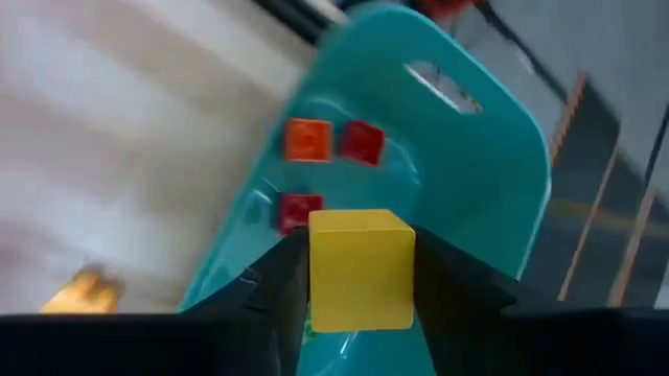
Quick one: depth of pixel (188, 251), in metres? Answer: The range from the camera to pixel (188, 251) is 0.253 m.
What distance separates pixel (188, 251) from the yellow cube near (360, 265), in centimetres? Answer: The estimated distance from the yellow cube near (360, 265) to pixel (188, 251) is 19.7 cm.
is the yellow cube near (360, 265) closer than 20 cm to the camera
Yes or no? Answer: yes
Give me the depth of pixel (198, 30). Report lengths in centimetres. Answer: The z-distance from the camera to pixel (198, 30) is 25.0 cm.
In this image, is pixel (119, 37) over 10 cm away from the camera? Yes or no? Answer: yes
